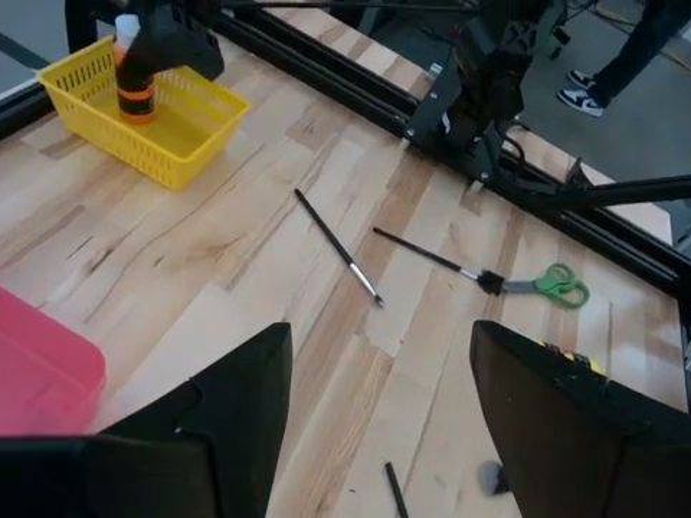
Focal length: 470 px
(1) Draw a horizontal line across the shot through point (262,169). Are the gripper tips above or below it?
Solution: below
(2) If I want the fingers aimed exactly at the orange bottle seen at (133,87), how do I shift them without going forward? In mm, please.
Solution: left: 213 mm / up: 63 mm
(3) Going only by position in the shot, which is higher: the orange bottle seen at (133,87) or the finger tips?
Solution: the orange bottle seen at (133,87)
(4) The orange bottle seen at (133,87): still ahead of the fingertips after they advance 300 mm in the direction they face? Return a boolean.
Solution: true
